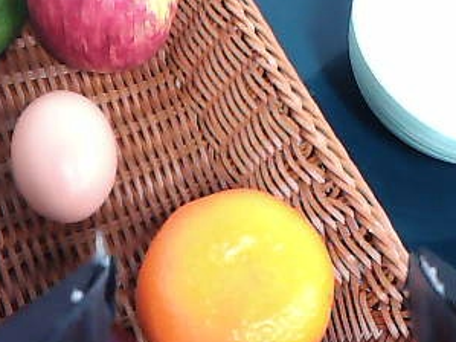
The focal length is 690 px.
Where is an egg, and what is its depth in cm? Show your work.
Location: (63, 142)
Endpoints: (64, 90), (64, 222)
Size in the image = 222 − 90 = 132 px
Physical size ≈ 5.7 cm
Depth = focal length × physical size ÷ size in the image = 690 × 5.7 ÷ 132 = 29.8 cm
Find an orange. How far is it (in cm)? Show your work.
Location: (237, 272)
Endpoints: (150, 246), (324, 333)
Size in the image = √((324 − 150)² + (333 − 246)²) = 195 px
Physical size ≈ 7.4 cm
Depth = focal length × physical size ÷ size in the image = 690 × 7.4 ÷ 195 = 26.2 cm
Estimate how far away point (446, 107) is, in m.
0.40
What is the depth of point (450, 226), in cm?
36.5
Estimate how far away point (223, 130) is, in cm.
34.2
